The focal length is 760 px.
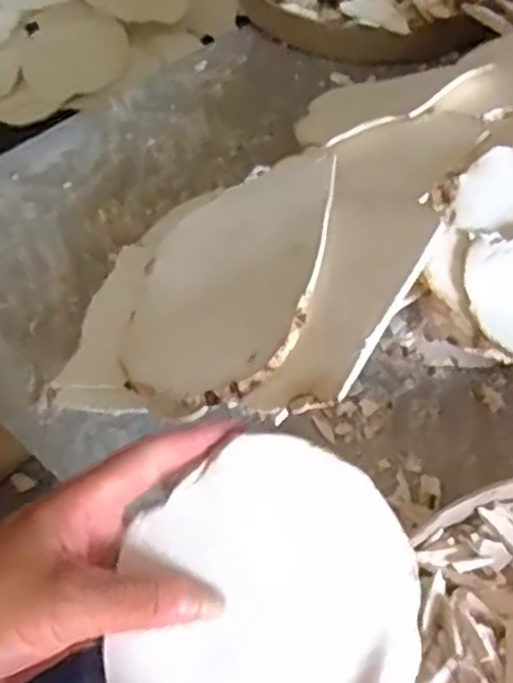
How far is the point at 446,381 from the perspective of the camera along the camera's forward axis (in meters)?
0.49

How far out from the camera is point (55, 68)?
45.91 inches

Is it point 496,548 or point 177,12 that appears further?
point 177,12

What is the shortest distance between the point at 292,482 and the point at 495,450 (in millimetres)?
187

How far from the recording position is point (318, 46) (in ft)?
2.36

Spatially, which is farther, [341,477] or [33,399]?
[33,399]

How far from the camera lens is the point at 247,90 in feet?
2.29

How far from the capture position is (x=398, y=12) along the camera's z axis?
27.51 inches

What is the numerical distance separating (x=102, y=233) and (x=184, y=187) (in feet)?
0.26

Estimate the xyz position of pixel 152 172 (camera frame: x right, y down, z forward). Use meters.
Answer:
(-0.085, -0.137, 0.629)

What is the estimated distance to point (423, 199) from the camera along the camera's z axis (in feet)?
1.48

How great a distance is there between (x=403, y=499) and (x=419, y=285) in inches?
4.92

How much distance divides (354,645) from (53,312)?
1.125 ft

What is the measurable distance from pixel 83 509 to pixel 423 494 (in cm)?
21.4

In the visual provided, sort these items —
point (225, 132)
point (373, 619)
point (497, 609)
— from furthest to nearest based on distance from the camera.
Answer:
point (225, 132)
point (497, 609)
point (373, 619)

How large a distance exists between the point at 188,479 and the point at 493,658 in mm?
165

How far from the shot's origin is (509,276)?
1.373 feet

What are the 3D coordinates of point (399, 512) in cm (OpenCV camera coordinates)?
(8.3, 9.9, 43.2)

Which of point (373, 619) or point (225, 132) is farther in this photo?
point (225, 132)

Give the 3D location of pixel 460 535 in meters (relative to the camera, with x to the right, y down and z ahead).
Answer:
(0.109, 0.104, 0.398)

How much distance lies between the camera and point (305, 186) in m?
0.47

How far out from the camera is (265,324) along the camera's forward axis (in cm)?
41.5

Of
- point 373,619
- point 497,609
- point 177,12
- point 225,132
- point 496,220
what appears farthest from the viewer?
point 177,12
